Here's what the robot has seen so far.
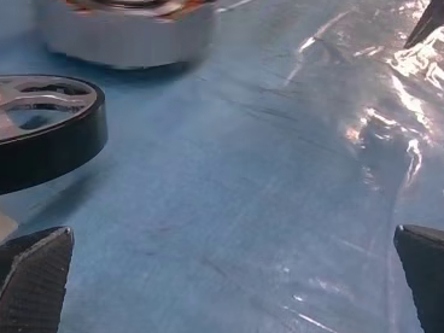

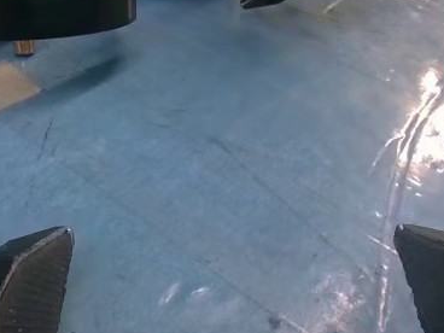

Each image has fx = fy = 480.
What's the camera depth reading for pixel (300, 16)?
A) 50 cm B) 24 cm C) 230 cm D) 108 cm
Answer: B) 24 cm
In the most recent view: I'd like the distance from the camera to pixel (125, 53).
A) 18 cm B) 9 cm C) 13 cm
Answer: A) 18 cm
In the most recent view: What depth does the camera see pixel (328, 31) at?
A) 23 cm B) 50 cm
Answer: A) 23 cm
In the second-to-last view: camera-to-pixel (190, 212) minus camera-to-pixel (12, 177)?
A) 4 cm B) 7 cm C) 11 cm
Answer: A) 4 cm
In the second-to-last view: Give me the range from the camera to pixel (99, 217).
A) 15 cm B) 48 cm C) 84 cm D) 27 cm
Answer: A) 15 cm
